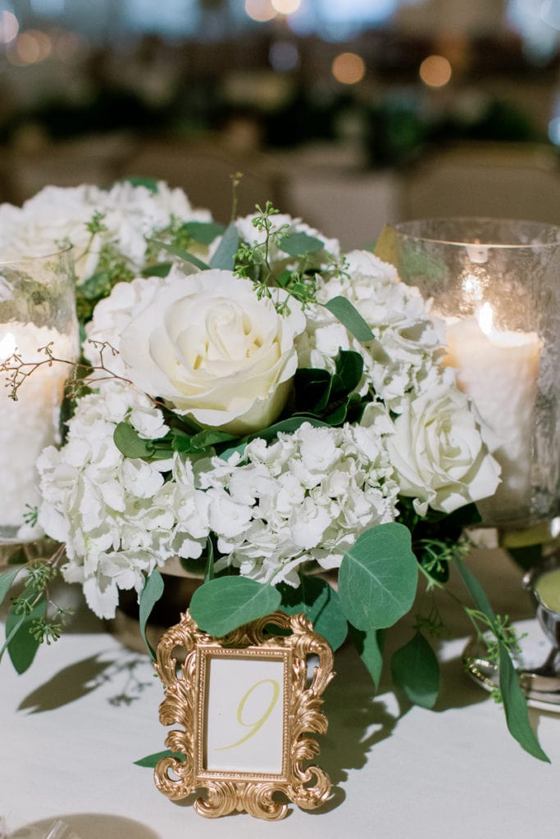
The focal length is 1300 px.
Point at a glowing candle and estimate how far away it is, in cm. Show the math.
Location: (499, 400)
Endpoints: (484, 303), (520, 516)
Apparent size = sqrt((520 - 484)**2 + (516 - 303)**2) = 216 px
Real size ~ 13.2 cm
Depth = focal length * real size / apparent size = 1300 * 13.2 / 216 = 79.4 cm
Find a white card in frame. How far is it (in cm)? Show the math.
Location: (243, 717)
Endpoints: (242, 809), (247, 624)
Apparent size = sqrt((247 - 242)**2 + (809 - 624)**2) = 185 px
Real size ~ 9.5 cm
Depth = focal length * real size / apparent size = 1300 * 9.5 / 185 = 66.8 cm
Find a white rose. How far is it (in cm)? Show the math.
Location: (214, 350)
Endpoints: (135, 316), (289, 382)
Apparent size = sqrt((289 - 135)**2 + (382 - 316)**2) = 168 px
Real size ~ 8.7 cm
Depth = focal length * real size / apparent size = 1300 * 8.7 / 168 = 67.3 cm
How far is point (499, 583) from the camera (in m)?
0.925
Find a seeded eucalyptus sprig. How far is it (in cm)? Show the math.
Location: (290, 247)
Endpoints: (252, 223), (316, 287)
Apparent size = sqrt((316 - 252)**2 + (287 - 223)**2) = 91 px
Real size ~ 5.4 cm
Depth = focal length * real size / apparent size = 1300 * 5.4 / 91 = 77.1 cm
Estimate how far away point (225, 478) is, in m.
0.677
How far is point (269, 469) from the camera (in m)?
0.672
